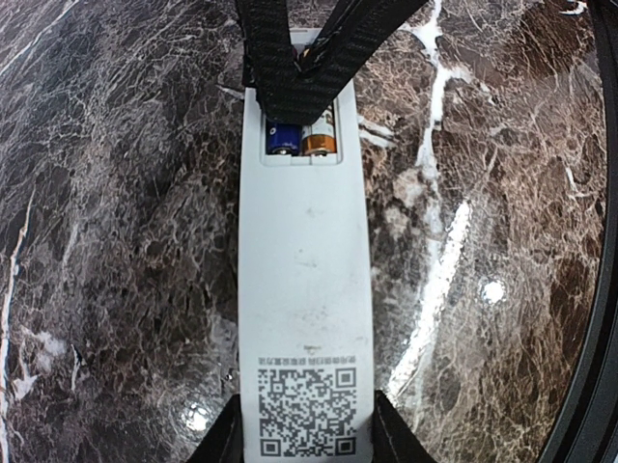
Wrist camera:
- At what distance from the camera does the remote control at (303, 280) appear?
- 3.3 inches
- Looking at this photo, what's the depth of pixel (88, 304)?
- 4.1 inches
- Where along the depth axis is pixel (520, 450), counting from the camera?
- 3.5 inches
